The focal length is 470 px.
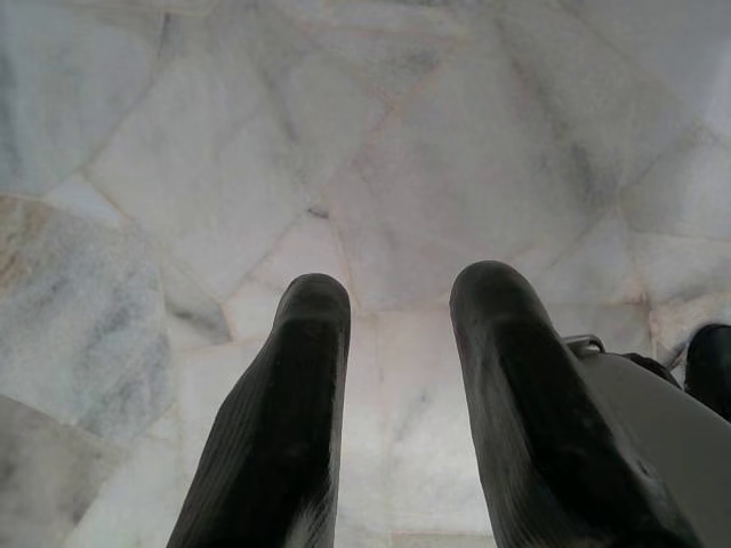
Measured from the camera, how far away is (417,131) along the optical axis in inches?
25.84

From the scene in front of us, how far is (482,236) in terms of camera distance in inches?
25.33

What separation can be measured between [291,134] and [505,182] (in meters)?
0.319

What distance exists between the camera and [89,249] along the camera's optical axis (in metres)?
0.729

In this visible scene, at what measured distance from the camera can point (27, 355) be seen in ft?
2.451

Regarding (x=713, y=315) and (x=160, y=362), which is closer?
(x=713, y=315)

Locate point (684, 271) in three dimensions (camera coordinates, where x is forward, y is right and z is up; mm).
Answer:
(608, 420, -1)

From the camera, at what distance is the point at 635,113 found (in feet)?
2.028

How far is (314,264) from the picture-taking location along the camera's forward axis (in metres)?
0.677

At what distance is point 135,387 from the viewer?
0.720 m

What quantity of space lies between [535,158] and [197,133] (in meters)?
0.504

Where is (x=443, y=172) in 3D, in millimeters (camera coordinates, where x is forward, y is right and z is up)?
(651, 103, 139)

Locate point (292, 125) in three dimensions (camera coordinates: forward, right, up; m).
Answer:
(0.680, -0.116, 0.217)

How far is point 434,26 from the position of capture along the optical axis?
655 millimetres

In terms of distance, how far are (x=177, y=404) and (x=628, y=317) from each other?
67.5 centimetres

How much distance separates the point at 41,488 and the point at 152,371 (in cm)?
28.8

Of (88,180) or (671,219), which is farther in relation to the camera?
(88,180)

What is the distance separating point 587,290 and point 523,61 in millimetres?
332

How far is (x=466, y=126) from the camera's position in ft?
2.124

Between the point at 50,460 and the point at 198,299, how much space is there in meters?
0.379
